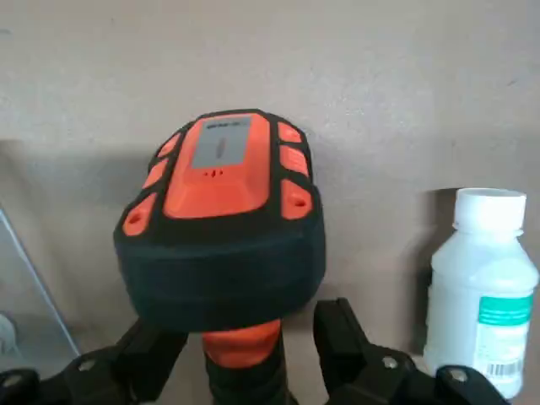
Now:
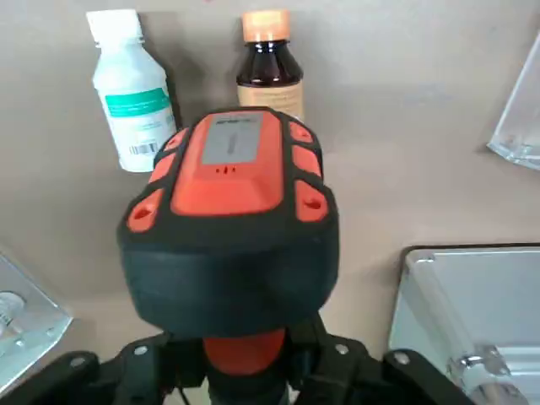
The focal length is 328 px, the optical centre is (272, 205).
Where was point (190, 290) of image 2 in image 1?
on the gripper
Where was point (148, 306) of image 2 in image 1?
on the gripper
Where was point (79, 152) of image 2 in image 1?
hidden
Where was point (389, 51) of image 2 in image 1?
out of view
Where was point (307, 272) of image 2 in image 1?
on the gripper
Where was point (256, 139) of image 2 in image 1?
moved
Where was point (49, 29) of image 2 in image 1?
[362, 203]
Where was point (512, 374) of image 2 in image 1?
out of view
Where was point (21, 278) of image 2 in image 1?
out of view
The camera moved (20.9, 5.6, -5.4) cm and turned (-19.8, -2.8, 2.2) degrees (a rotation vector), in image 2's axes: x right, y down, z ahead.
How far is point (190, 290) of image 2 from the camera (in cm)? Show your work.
Same point in image 1: it moves with the camera, so can't triangulate
Depth ~ 7.3 cm
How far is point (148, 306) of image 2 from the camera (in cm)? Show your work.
Same point in image 1: it moves with the camera, so can't triangulate
Depth ~ 7.7 cm
